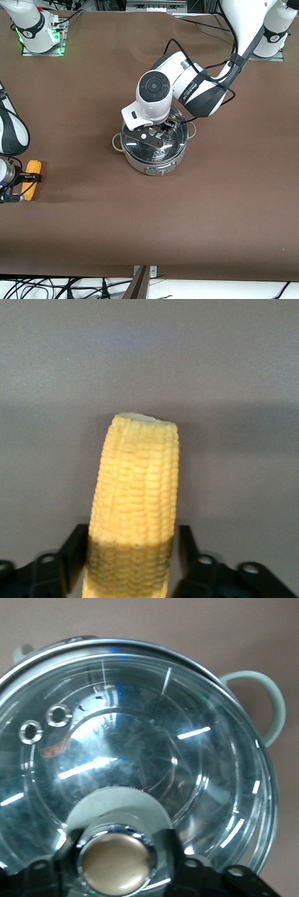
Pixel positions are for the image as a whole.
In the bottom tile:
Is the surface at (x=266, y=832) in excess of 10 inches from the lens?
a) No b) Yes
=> a
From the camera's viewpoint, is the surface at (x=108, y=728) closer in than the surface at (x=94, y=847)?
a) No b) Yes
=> a
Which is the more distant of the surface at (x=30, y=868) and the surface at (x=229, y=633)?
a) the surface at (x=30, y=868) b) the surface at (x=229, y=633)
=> b
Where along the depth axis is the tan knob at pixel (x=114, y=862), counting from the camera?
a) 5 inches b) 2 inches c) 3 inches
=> a
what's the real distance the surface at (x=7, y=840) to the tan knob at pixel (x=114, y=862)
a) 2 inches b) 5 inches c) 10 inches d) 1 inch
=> b
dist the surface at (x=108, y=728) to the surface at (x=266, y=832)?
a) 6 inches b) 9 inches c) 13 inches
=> a
